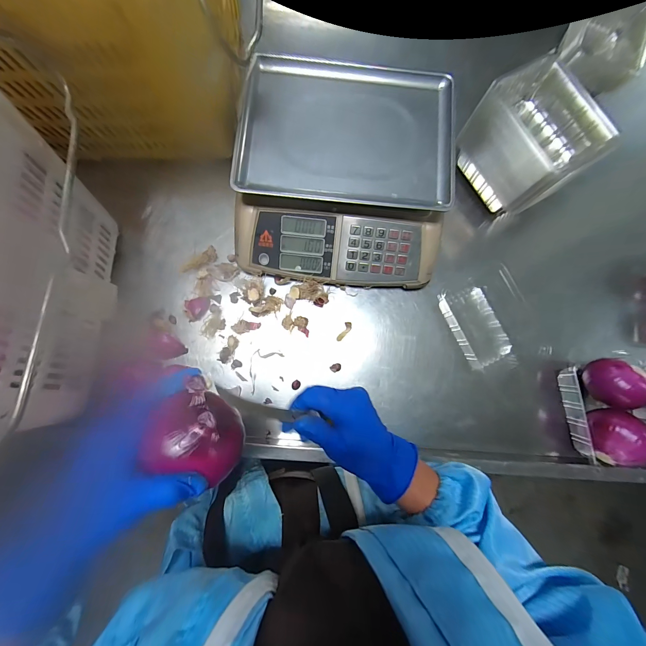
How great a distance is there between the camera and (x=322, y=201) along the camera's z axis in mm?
466

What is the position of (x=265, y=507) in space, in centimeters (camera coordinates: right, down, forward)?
(-6.9, 22.1, 35.2)

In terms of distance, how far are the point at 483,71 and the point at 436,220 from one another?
16.39 inches

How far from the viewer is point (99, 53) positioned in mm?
380

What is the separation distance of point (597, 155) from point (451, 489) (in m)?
0.527

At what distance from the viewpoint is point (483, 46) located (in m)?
0.632

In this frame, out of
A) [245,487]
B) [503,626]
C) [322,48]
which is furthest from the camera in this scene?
[322,48]

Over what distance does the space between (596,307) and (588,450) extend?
0.249 metres

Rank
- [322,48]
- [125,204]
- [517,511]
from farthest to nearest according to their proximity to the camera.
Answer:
[517,511] > [322,48] > [125,204]

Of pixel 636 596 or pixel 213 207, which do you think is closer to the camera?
pixel 213 207

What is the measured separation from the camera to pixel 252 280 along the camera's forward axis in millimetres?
513

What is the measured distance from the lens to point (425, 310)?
526mm

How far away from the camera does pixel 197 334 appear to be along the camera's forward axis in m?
0.506

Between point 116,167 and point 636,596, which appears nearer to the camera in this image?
point 116,167

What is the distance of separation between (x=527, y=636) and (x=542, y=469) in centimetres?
35.0

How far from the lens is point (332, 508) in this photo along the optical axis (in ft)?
1.131

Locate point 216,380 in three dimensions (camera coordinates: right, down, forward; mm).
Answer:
(-180, 98, 498)

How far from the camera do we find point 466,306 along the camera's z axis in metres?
0.529

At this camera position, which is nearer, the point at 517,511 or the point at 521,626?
the point at 521,626

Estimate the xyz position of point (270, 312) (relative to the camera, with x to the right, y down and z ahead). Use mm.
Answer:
(-93, -18, 516)

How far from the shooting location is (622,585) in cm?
115.4

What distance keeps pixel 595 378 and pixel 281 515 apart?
51.6 cm

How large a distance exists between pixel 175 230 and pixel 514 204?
0.607 metres
